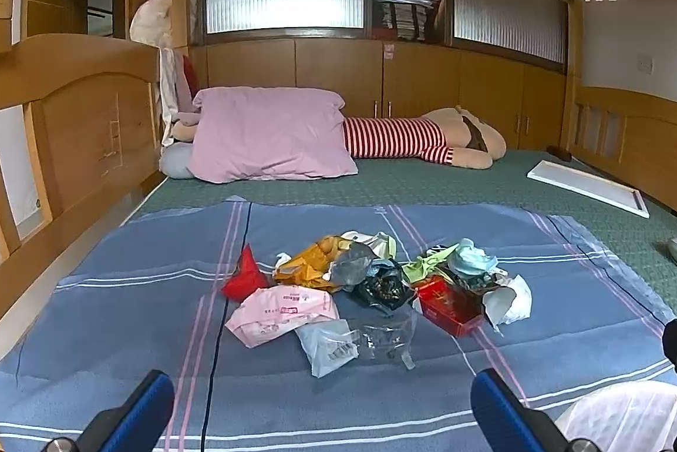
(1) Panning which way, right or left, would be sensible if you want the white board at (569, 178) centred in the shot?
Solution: right
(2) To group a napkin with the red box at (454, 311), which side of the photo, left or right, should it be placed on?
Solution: right
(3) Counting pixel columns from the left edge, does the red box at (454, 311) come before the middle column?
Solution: no
